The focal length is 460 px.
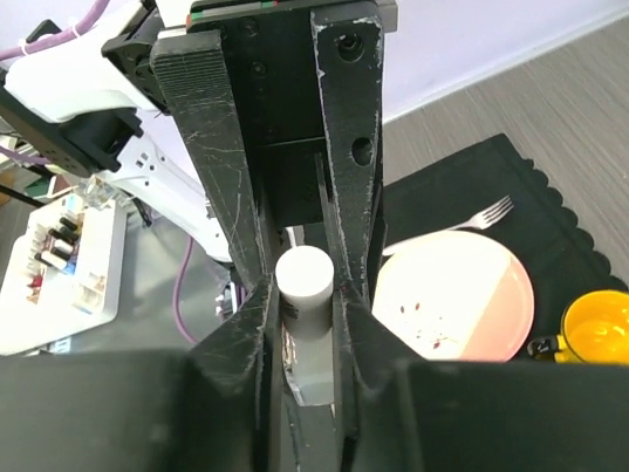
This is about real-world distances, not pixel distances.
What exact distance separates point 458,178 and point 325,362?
2.001 feet

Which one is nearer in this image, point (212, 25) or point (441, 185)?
point (212, 25)

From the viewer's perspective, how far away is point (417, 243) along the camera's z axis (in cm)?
66.4

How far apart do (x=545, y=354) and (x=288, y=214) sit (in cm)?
42.4

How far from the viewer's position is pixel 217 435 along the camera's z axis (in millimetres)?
49

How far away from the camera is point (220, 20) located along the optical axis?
0.141m

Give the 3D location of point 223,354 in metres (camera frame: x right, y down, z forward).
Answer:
(-0.016, 0.021, 0.083)

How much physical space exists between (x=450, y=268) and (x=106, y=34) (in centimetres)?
49.0

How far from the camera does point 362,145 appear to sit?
0.508ft

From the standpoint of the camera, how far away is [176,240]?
88.0 cm

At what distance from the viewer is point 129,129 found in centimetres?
48.6

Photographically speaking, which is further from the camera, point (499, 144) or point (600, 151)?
point (499, 144)

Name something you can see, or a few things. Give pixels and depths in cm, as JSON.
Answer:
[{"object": "cap", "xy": [303, 279], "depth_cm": 12.3}]

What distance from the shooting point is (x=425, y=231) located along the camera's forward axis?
67.7cm

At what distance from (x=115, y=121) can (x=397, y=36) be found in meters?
0.514

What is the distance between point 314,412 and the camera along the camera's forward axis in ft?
1.999

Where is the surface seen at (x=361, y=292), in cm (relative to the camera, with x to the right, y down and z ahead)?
(1.6, 1.9, 15.7)

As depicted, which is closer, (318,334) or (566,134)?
(318,334)
